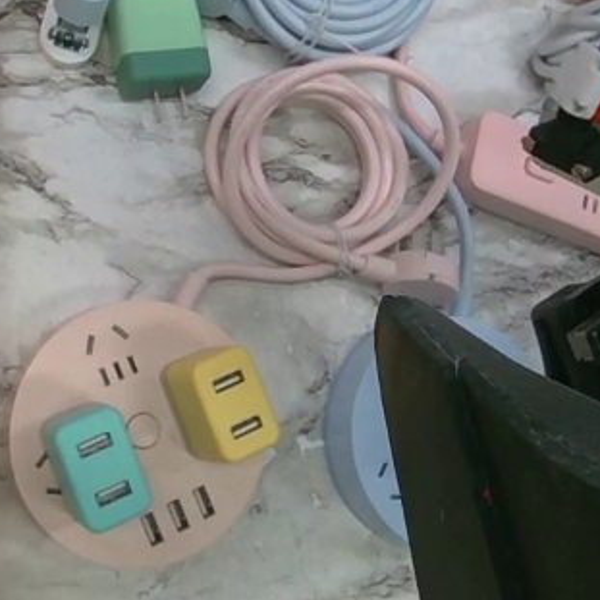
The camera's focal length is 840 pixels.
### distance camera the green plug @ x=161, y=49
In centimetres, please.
about 38 cm

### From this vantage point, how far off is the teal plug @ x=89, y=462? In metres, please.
about 0.29 m

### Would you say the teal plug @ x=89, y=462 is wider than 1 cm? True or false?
true

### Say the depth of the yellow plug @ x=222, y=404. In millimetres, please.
about 306 mm

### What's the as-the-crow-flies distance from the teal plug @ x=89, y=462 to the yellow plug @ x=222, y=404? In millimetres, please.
about 52 mm

